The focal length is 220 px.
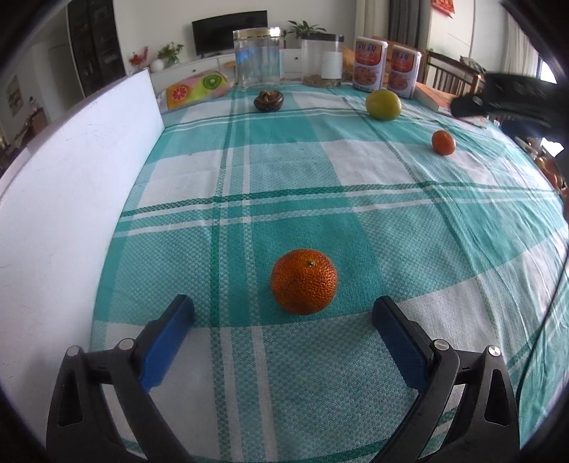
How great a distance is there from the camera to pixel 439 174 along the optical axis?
185mm

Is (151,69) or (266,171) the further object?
(151,69)

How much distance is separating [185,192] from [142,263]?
0.070 meters

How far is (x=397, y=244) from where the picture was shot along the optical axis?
134mm

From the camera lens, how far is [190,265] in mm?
130

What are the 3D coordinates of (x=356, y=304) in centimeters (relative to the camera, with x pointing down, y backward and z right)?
(3.8, -11.3, 4.2)

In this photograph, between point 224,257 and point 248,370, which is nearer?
point 248,370

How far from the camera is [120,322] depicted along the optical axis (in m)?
0.104

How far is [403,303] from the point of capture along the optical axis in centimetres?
11.0

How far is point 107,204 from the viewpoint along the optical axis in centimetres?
13.9

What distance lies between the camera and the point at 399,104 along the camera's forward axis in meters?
0.233

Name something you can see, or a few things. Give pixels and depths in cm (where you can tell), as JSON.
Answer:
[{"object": "yellow-green fruit", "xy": [383, 104], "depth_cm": 23.5}, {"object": "dark brown fruit", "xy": [269, 100], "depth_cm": 25.6}, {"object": "white box", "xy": [71, 199]}, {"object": "large orange", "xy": [303, 281], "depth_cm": 9.4}]

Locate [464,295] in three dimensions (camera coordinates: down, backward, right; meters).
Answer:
(0.041, -0.107, 0.125)

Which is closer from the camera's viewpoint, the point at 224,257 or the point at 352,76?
the point at 224,257

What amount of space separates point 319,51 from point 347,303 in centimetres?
42.4

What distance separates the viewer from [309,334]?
104 millimetres

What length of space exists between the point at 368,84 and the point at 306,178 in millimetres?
337

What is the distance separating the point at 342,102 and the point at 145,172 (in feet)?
0.985
